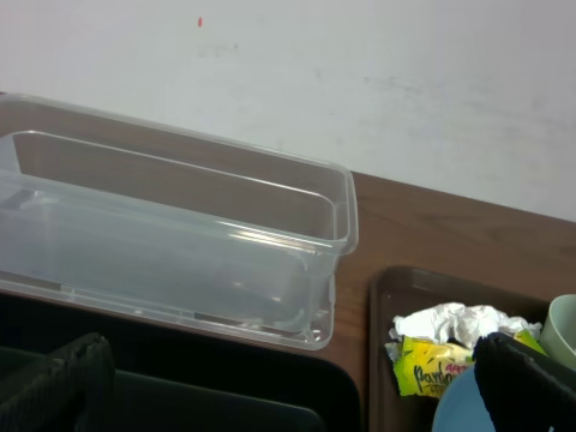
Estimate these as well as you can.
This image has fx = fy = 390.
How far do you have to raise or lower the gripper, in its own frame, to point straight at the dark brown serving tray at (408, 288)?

0.163 m down.

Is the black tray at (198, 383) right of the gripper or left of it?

Left.

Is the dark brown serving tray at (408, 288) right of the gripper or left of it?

Right.

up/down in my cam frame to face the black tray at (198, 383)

Down.

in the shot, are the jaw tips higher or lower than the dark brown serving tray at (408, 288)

Lower.

